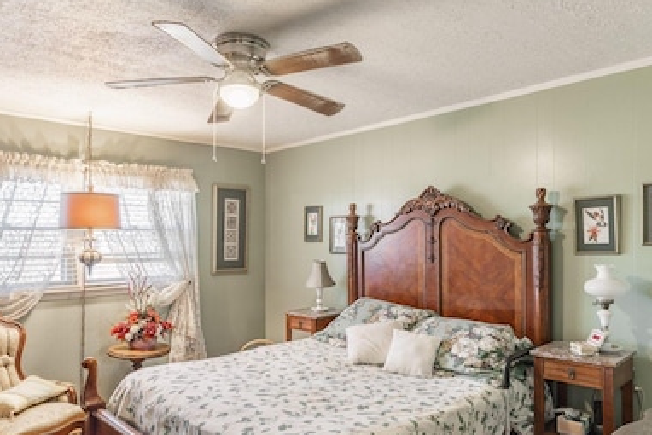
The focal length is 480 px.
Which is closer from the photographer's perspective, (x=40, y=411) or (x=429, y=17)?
(x=429, y=17)

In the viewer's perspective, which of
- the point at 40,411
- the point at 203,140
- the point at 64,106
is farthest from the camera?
the point at 203,140

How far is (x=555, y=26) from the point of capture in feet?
8.64

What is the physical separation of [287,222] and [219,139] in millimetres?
1132

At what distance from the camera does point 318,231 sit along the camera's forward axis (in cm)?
488

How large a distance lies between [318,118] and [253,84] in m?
1.89

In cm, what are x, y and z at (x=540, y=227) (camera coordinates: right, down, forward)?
(140, 9, 330)

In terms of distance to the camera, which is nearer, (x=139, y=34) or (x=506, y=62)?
(x=139, y=34)

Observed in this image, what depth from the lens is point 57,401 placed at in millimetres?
3209

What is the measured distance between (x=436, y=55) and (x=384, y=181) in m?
1.57

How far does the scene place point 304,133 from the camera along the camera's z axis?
4.77m

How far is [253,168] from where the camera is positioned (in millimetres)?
5449

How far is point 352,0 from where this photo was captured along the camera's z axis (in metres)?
2.25

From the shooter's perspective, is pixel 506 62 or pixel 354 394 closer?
pixel 354 394

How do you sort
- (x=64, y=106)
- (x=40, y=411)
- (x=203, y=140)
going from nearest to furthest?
(x=40, y=411) → (x=64, y=106) → (x=203, y=140)

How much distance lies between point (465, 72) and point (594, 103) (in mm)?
858

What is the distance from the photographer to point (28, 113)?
3.79m

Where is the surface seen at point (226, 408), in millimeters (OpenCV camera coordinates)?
(-498, 950, 2237)

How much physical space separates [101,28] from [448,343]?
2.74 metres

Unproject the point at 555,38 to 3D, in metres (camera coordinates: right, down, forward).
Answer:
(1.21, -0.94, 2.78)

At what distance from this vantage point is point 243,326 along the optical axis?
515 cm

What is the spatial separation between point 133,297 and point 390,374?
256 cm

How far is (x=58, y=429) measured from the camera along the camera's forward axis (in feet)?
9.68
